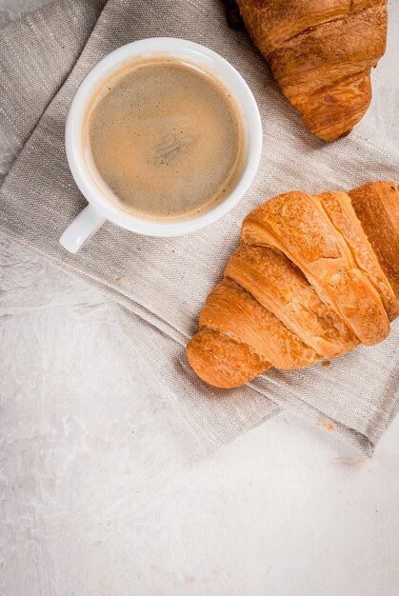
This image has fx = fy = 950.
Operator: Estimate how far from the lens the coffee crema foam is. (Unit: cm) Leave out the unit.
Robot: 44.2
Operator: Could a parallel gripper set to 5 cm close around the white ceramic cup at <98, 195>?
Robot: No
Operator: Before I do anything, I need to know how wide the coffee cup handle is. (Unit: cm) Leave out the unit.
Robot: 1.1
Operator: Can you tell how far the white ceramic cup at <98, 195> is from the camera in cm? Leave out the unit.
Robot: 43.6
